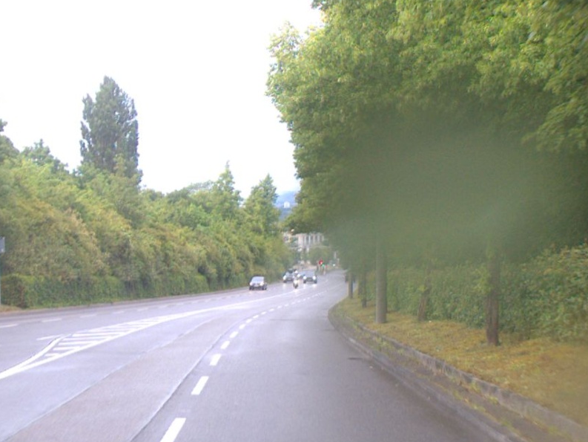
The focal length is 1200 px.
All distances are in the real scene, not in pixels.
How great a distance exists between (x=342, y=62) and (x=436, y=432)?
27.2ft

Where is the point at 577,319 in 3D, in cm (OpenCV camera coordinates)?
(397, 132, 1666)

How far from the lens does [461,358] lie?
19.1 metres

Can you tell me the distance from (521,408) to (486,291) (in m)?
7.59

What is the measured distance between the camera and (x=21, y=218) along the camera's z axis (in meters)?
58.8

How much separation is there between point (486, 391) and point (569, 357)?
58.2 inches

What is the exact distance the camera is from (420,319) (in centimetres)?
3081

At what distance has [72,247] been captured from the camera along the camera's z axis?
222 feet

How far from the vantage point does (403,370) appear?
2017 centimetres

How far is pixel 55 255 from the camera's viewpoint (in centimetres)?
6406

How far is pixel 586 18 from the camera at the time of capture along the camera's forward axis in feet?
30.1

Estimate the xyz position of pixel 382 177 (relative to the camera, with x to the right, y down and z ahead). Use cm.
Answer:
(244, -112, 3303)

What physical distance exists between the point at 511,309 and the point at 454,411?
7495 mm

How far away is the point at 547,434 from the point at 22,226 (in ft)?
154

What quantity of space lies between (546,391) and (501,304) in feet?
24.8

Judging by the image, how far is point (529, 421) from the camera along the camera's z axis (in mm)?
12397

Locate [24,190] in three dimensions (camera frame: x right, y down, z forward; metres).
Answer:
(-14.32, -1.53, 63.83)

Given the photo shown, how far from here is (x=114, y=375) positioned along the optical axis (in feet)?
66.8
